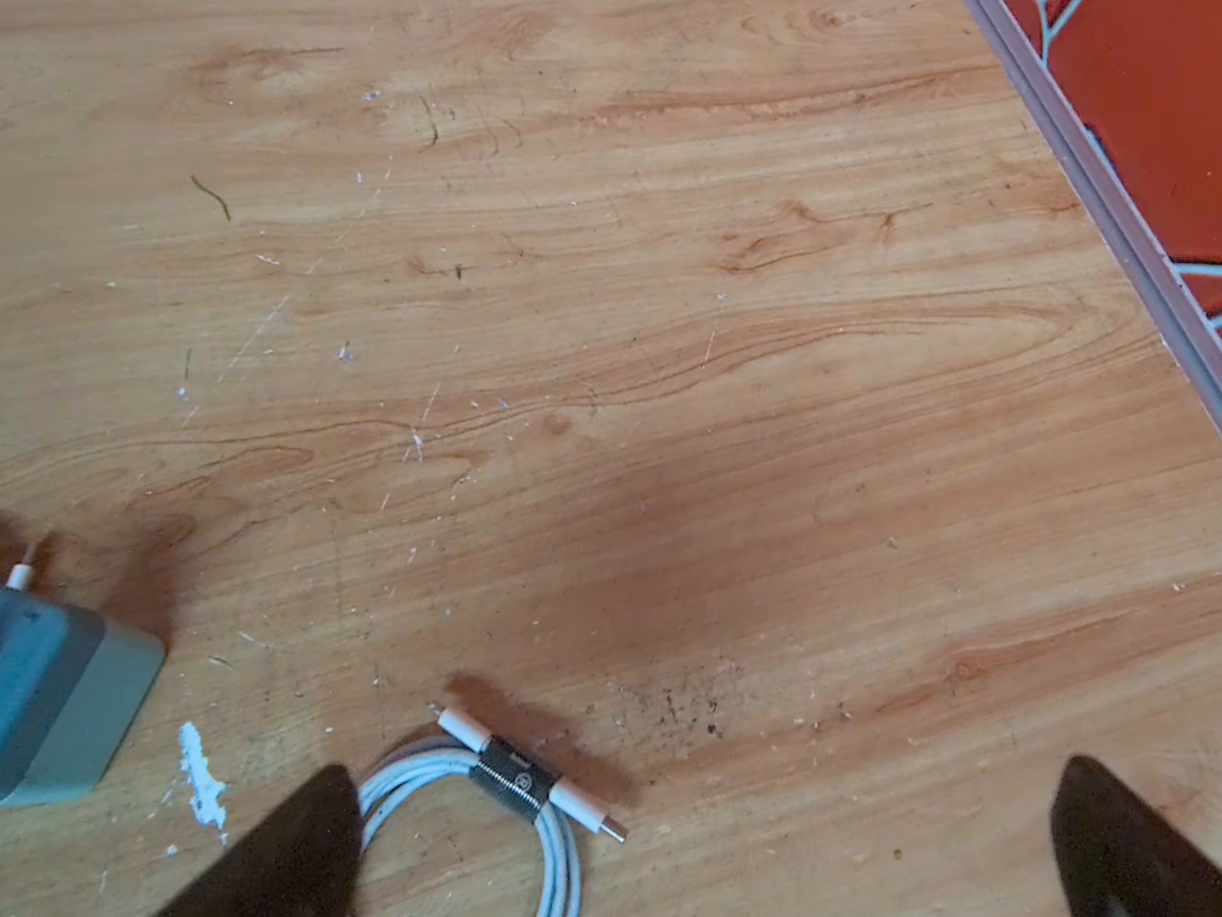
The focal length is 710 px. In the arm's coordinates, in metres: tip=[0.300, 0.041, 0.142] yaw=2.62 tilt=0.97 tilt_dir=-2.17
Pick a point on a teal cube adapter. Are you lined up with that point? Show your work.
Teal cube adapter: pixel (16, 708)
Where the gripper would land if lowered straight down: (659, 808)
Offset right in the image ≈ -0.150 m
Offset up in the image ≈ 0.016 m
Image right, in the arm's axes = (cos(yaw), sin(yaw)) = (cos(2.62), sin(2.62)) = (-0.867, 0.498)
Image up, in the arm's axes = (-sin(yaw), cos(yaw)) = (-0.498, -0.867)
Move = offset right * image right + offset up * image up = -0.150 * (-0.867, 0.498) + 0.016 * (-0.498, -0.867) = (0.122, -0.089) m
Target = tip + move = (0.300, 0.041) + (0.122, -0.089) = (0.422, -0.048) m
Distance to move = sqrt(0.122^2 + (-0.089)^2) = 0.151 m
Lined up (within 0.02 m)? 0.151 >= 0.02, so no
